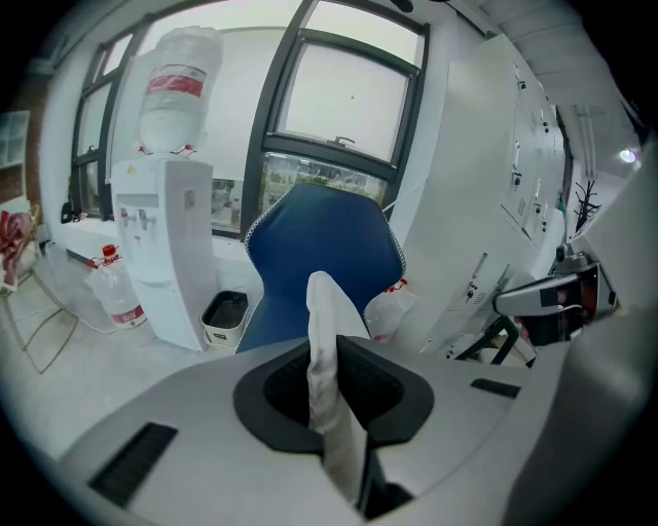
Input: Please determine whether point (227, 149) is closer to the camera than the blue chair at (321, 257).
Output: no
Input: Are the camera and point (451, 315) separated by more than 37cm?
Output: yes
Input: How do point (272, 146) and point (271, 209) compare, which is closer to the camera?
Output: point (271, 209)
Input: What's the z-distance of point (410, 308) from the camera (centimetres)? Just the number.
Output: 74.1
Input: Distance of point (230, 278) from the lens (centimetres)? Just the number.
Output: 82.4
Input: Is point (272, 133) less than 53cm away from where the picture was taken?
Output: no
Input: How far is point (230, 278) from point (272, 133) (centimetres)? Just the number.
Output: 91.6
